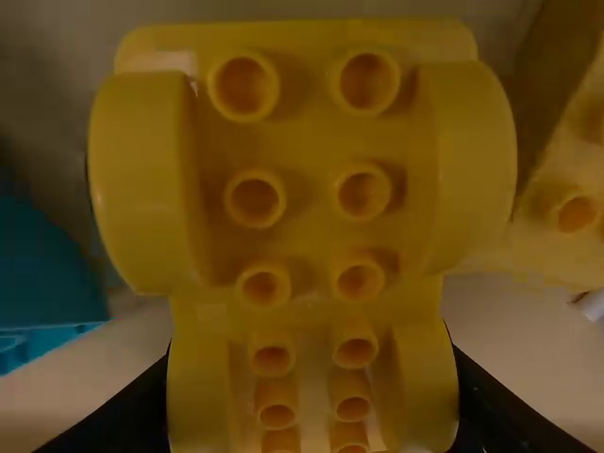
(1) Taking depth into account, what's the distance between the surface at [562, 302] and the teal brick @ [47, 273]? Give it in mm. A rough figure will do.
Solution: Estimated: 130 mm.
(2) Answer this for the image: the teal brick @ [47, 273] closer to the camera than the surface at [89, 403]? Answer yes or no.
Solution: Yes.
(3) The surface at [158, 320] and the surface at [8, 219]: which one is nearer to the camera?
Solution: Looks like the surface at [8, 219].
